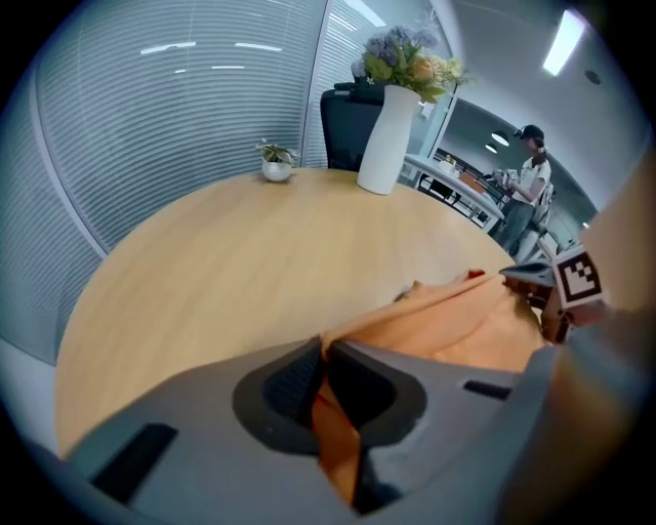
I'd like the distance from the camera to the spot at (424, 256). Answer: 9 inches
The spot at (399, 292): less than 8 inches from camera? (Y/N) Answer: Y
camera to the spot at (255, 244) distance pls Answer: 7 inches
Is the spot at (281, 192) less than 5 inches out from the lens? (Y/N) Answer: N
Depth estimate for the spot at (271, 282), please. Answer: 6 inches
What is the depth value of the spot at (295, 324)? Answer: 5 inches
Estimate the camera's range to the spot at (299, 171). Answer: 15 inches
